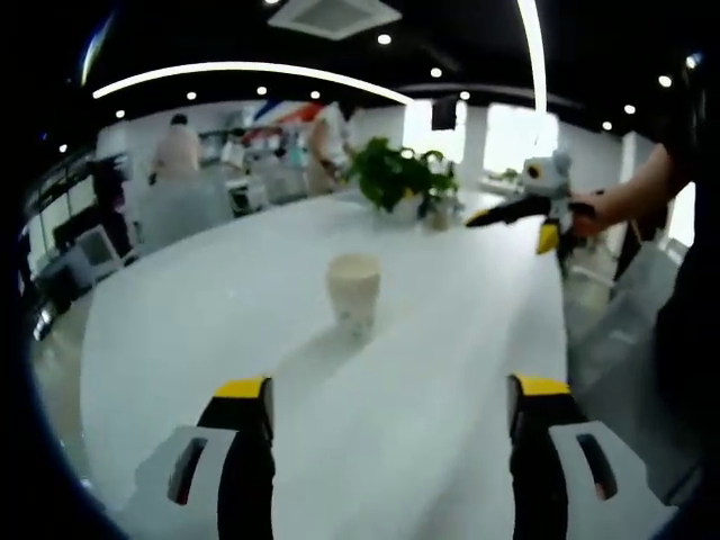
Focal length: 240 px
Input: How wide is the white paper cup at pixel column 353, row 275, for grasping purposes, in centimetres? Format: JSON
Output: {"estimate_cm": 6}
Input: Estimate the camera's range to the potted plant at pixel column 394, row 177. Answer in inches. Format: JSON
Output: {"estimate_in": 28}
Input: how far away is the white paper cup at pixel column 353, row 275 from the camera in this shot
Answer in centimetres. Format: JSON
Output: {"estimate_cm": 28}
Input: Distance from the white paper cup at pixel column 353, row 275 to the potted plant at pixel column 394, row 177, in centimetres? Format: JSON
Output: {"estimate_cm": 53}
